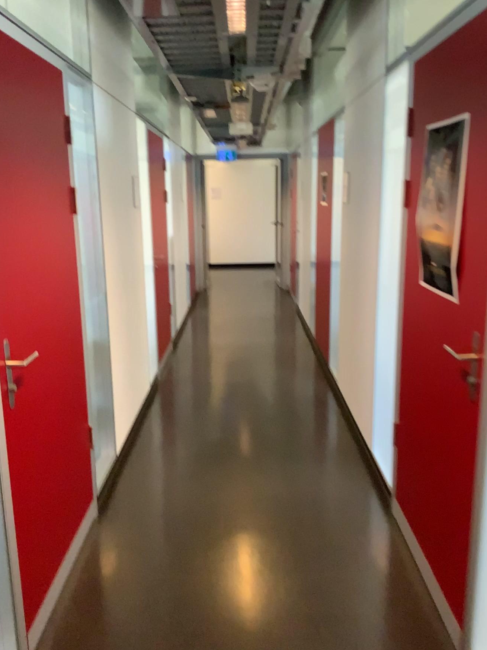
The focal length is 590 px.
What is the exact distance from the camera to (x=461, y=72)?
1.91 m

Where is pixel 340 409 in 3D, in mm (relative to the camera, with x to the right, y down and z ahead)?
(700, 608, 4265)

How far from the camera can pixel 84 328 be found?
3.06 meters

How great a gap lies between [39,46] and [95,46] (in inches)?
46.4

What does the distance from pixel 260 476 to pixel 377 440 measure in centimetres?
68

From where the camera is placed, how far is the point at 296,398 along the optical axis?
14.8 ft

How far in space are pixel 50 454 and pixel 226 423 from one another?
6.05ft

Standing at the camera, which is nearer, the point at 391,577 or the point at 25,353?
the point at 25,353

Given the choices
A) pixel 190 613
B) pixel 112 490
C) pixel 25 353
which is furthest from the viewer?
pixel 112 490

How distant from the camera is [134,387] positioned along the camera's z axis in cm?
413

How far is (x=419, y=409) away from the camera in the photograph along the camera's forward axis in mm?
2420

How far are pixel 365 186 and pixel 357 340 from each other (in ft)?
3.29

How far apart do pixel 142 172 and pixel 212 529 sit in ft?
8.96

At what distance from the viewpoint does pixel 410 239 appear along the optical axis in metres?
2.35

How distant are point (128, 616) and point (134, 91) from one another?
3330mm

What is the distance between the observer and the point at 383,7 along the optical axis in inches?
122

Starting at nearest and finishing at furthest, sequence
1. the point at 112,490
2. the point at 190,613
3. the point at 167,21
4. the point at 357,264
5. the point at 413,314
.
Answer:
the point at 190,613
the point at 413,314
the point at 167,21
the point at 112,490
the point at 357,264

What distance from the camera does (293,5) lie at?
2.63 metres

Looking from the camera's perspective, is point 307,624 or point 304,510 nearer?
point 307,624

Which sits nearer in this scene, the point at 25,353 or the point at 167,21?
the point at 25,353

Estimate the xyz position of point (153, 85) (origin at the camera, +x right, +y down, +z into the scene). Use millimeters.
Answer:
(-742, -1983, 4872)

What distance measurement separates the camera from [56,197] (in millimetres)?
2408

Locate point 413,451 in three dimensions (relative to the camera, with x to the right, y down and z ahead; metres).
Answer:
(0.71, 0.53, 2.48)
